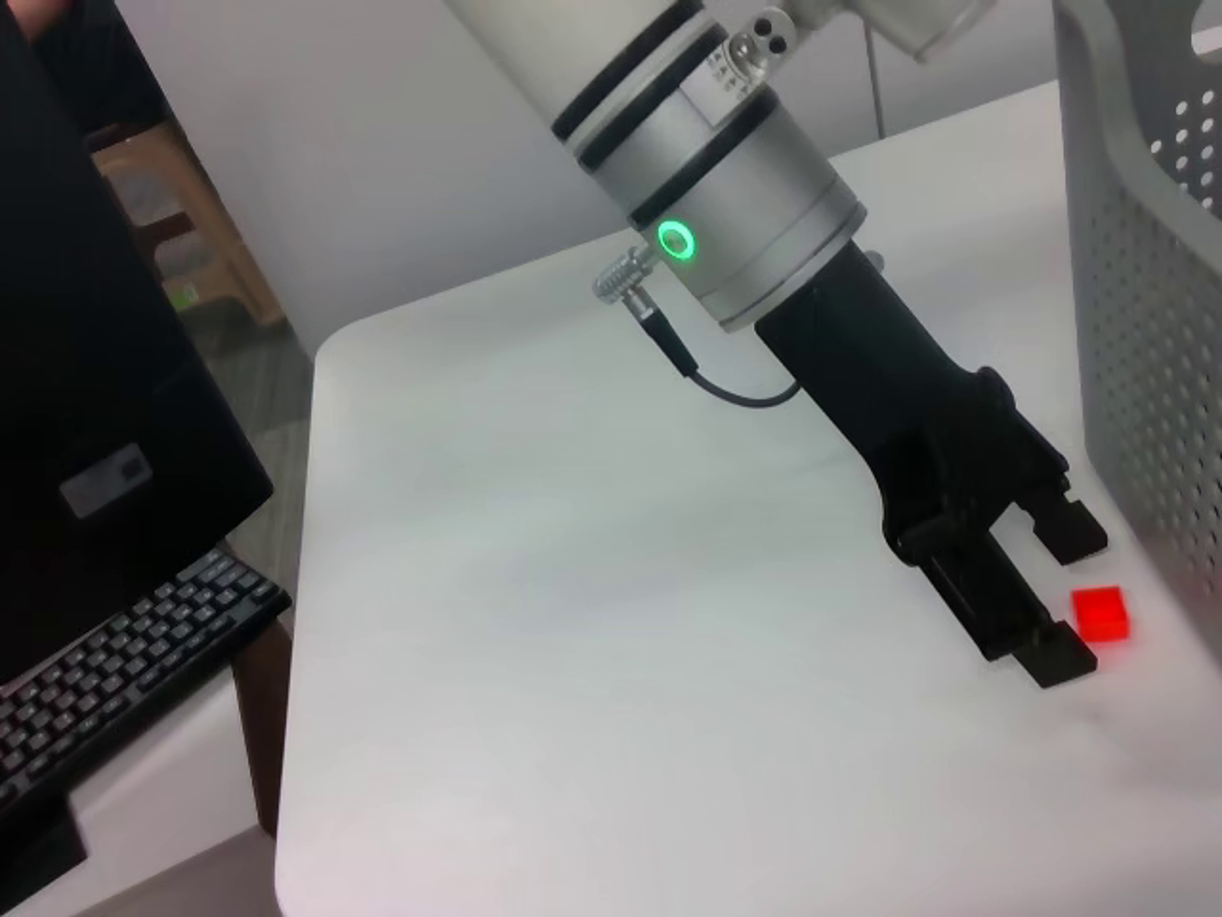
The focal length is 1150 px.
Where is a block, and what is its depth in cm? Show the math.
Pixel: (1098, 616)
Edge pixels: (1097, 588), (1105, 643)
Apparent span = sqrt((1105 - 1097)**2 + (643 - 588)**2) = 56 px
True span ~ 1.8 cm
Depth = focal length * true span / apparent span = 1150 * 1.8 / 56 = 37.0 cm
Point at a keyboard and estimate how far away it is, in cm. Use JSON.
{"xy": [115, 669], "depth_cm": 79.4}
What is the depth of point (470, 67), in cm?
65.2
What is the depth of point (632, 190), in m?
0.33
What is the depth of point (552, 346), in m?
0.61
